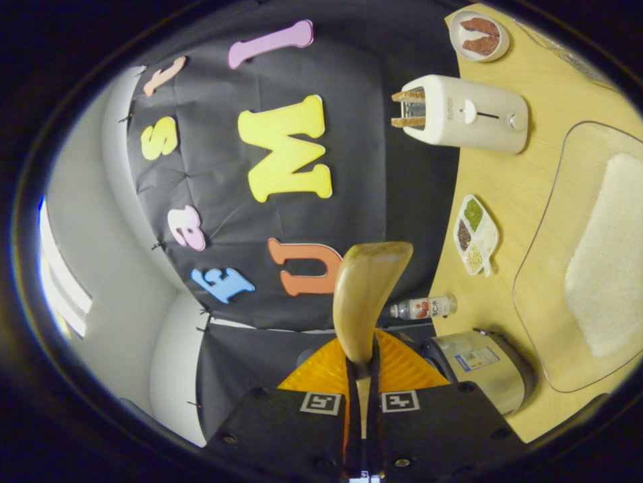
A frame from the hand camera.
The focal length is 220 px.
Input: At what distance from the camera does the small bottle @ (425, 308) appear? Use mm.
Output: 495
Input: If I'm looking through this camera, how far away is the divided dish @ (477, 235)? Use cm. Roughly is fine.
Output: 38
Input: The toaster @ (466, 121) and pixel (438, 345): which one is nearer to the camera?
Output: toaster @ (466, 121)
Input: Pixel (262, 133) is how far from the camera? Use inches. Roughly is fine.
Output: 22
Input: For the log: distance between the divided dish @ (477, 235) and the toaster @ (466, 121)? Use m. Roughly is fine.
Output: 0.30
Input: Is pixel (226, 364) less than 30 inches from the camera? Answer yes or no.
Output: no
